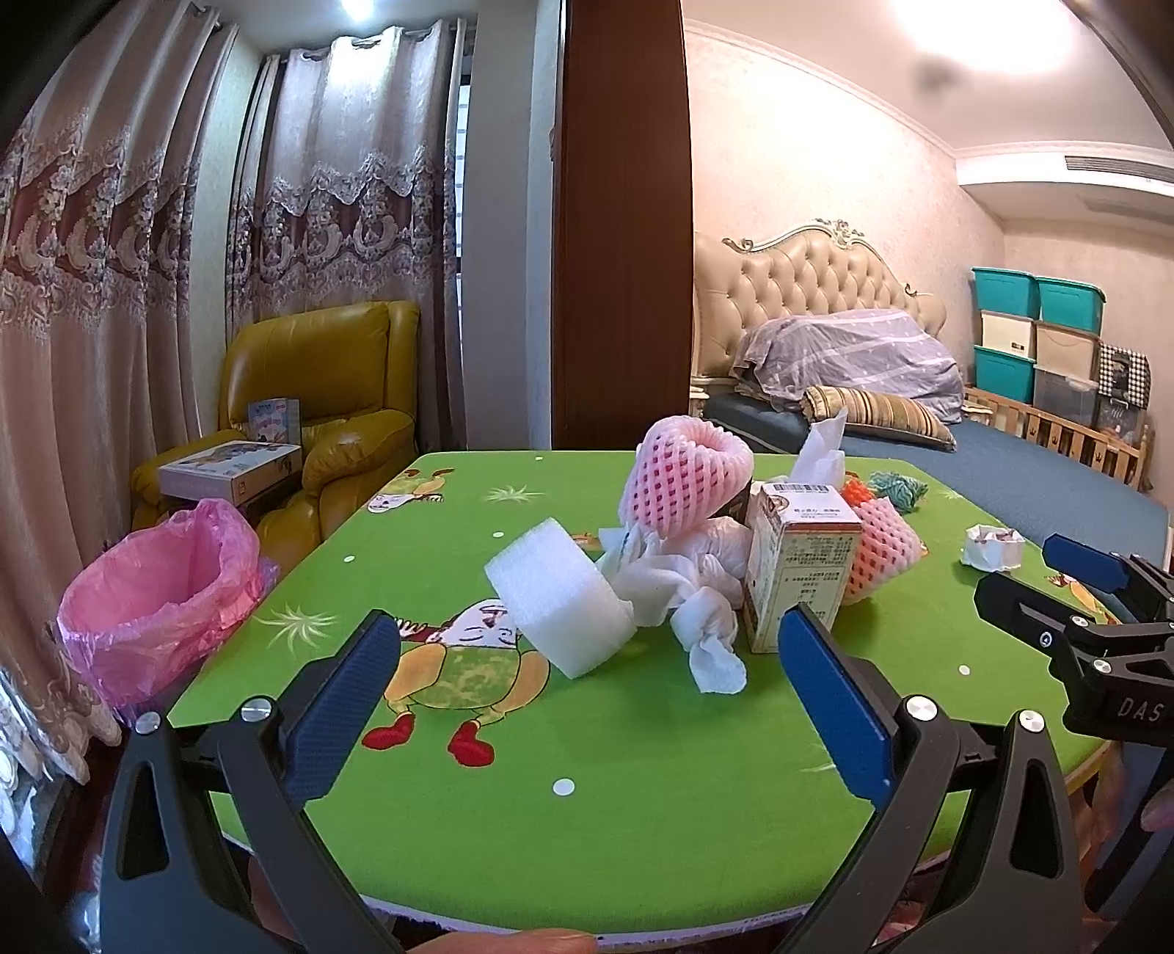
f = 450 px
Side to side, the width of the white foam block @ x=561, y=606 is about 5.3 cm.
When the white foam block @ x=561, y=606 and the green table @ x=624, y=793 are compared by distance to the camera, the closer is the green table.
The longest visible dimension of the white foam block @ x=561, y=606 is 8.5 cm.
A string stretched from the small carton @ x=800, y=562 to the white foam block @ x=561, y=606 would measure 13.3 cm.
